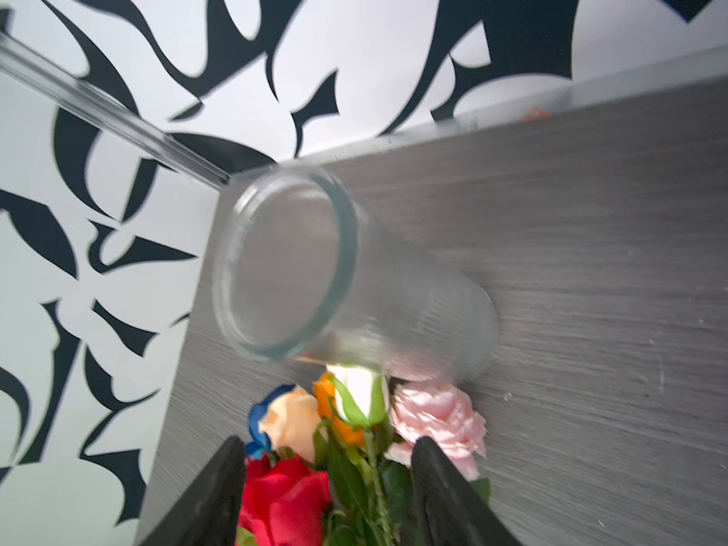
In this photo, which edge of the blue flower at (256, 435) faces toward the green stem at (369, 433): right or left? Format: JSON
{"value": "right"}
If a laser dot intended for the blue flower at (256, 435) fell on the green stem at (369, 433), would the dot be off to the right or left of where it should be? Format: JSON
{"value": "right"}
